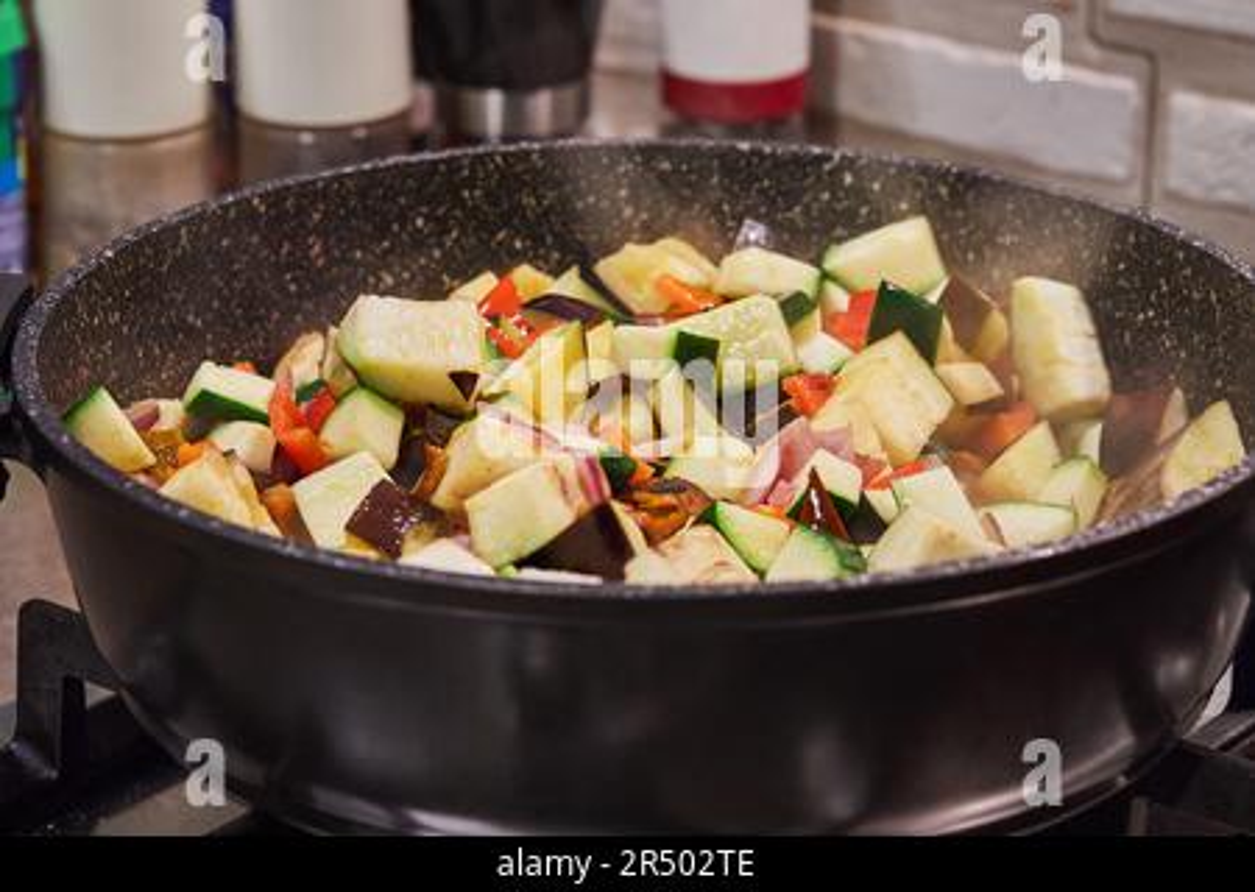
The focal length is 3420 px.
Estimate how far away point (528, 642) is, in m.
0.643
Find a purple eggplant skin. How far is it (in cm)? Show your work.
Location: (589, 547)
Endpoints: (525, 561), (626, 539)
Apparent size = sqrt((626 - 525)^2 + (561 - 539)^2) = 103 px
Physical size: about 2.1 cm
Depth = focal length * physical size / apparent size = 3420 * 2.1 / 103 = 69.7 cm
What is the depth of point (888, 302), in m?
0.836
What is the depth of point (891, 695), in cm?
65.3
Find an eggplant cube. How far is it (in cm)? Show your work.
Location: (522, 511)
Endpoints: (475, 544), (573, 478)
Apparent size = sqrt((573 - 475)^2 + (544 - 478)^2) = 118 px
Physical size: about 2.5 cm
Depth = focal length * physical size / apparent size = 3420 * 2.5 / 118 = 72.5 cm
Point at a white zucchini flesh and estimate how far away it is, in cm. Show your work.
Location: (414, 347)
Endpoints: (338, 335), (486, 360)
Apparent size = sqrt((486 - 338)^2 + (360 - 335)^2) = 150 px
Physical size: about 3.5 cm
Depth = focal length * physical size / apparent size = 3420 * 3.5 / 150 = 79.8 cm
